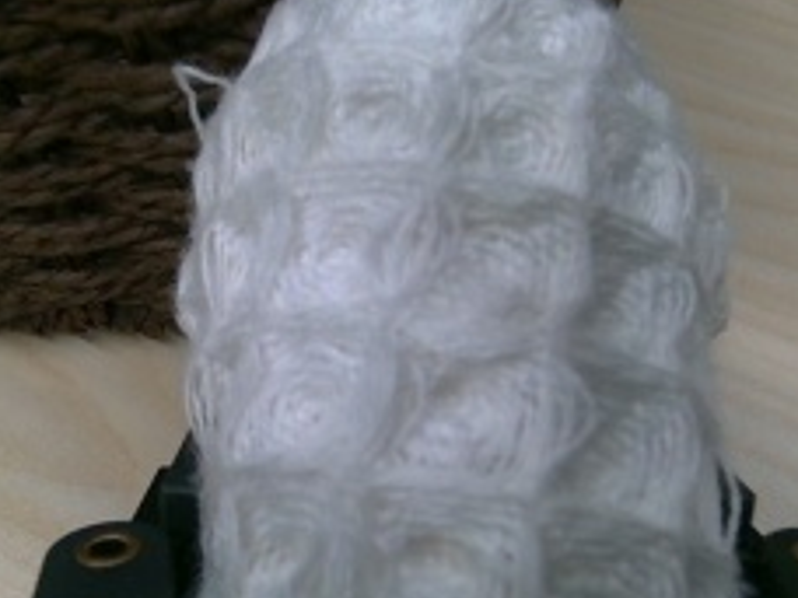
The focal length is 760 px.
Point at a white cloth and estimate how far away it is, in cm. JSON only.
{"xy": [460, 382], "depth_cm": 6.3}
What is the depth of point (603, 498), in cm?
6.2
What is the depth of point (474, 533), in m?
0.059
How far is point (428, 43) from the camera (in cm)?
6.9
